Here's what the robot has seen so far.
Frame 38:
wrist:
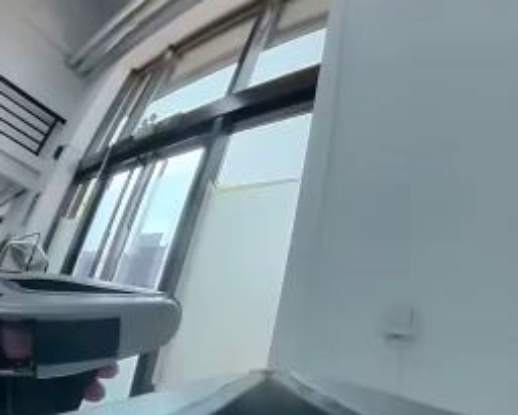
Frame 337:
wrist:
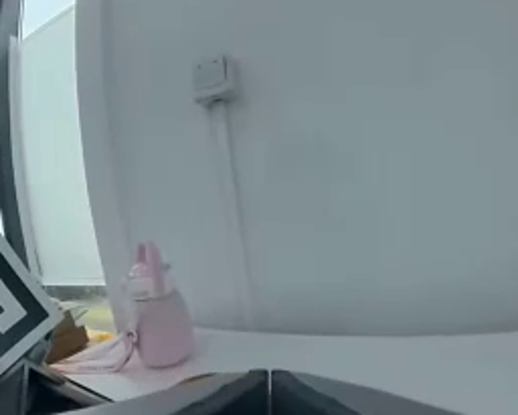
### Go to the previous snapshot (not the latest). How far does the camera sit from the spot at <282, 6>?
about 9.4 feet

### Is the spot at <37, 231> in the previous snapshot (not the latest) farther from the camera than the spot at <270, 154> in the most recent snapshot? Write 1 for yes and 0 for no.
1

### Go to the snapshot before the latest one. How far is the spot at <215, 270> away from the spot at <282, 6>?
about 9.0 feet

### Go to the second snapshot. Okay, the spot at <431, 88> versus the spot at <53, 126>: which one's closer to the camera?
the spot at <431, 88>

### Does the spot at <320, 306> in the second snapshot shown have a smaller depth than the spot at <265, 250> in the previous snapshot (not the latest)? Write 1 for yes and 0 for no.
1

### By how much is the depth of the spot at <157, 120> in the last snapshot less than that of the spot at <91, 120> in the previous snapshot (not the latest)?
9.8 feet

